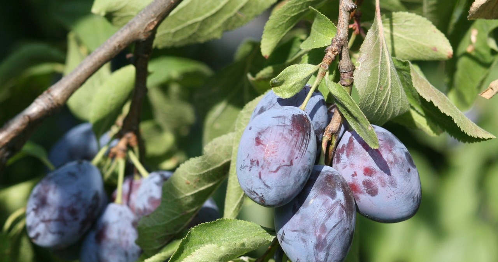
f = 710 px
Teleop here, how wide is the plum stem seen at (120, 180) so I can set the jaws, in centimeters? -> Just about 0.3 centimeters.
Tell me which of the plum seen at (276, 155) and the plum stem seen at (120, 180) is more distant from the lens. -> My answer is the plum stem.
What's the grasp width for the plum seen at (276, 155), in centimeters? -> It's about 3.8 centimeters across.
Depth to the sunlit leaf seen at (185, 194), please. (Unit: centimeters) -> The depth is 32.8 centimeters.
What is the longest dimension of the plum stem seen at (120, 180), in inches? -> My estimate is 1.0 inches.
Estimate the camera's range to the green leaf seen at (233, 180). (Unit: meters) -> It's roughly 0.304 meters from the lens.
